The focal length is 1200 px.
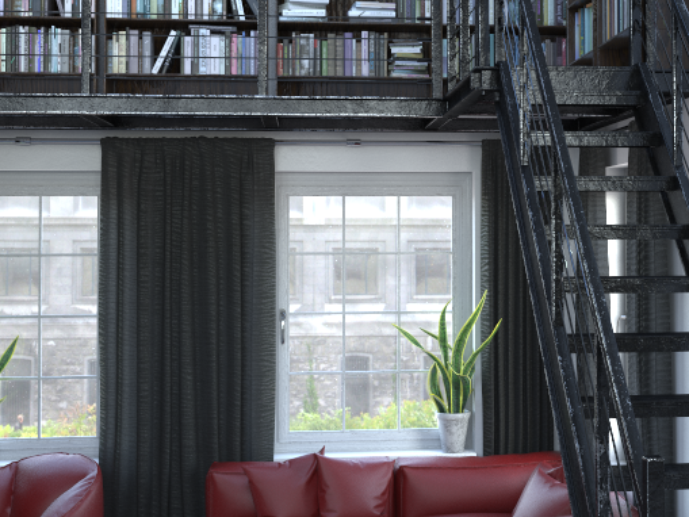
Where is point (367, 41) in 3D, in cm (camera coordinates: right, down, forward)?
(12, -119, 651)

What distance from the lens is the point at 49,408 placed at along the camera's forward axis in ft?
22.7

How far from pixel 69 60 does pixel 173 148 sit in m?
0.71

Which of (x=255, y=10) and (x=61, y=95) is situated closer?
(x=61, y=95)

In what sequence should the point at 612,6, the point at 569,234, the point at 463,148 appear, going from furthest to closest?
the point at 463,148, the point at 612,6, the point at 569,234

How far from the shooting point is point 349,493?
6.20 m

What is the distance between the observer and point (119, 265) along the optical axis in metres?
6.66

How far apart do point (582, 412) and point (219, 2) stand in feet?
12.6

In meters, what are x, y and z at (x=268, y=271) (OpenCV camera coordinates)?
(-0.41, 0.07, 6.71)

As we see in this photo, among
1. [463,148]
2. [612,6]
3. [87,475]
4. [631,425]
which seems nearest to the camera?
[631,425]

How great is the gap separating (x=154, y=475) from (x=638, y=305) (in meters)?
2.89

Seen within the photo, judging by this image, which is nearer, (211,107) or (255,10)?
(211,107)

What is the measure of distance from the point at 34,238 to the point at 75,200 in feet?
1.00

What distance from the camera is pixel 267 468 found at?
6.30 metres

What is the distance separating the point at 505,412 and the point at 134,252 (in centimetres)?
224

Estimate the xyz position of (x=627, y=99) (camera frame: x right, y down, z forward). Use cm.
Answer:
(111, -62, 461)

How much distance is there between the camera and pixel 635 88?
4712 millimetres

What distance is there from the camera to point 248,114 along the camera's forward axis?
582cm

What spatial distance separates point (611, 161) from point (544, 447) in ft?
5.49

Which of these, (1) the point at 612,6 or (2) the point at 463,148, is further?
(2) the point at 463,148

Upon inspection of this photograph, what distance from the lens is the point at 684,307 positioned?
5.07m

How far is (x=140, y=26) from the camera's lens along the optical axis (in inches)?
262

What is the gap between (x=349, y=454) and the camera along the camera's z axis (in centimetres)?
686
